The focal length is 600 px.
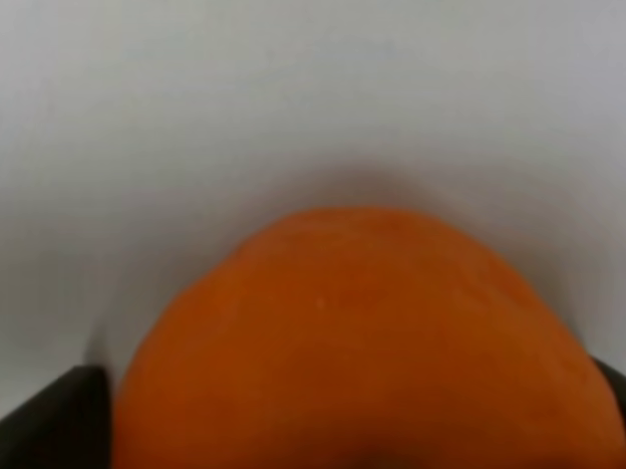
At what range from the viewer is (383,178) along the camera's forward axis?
0.119m

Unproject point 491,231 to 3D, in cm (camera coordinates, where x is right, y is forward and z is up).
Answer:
(3.6, 12.3, 0.1)

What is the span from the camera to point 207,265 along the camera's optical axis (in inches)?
4.90

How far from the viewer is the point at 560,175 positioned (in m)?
0.120

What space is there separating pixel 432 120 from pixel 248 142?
35 millimetres

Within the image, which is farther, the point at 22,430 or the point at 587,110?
the point at 587,110

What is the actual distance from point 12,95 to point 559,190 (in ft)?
0.349

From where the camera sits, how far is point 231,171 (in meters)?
0.118

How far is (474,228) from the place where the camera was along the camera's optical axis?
4.83 inches

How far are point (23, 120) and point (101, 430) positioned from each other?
2.37 inches

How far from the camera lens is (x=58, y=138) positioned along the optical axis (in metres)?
0.115

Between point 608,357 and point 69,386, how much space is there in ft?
0.363

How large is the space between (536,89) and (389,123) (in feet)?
0.092

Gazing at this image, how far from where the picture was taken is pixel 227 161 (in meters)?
0.117

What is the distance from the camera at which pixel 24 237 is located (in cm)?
12.1

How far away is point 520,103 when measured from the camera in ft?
0.377

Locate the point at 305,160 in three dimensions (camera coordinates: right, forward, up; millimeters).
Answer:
(-1, 118, 14)

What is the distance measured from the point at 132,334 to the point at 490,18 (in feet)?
0.311

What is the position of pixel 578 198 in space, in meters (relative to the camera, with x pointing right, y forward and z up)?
(0.053, 0.121, 0.007)

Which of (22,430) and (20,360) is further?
(20,360)
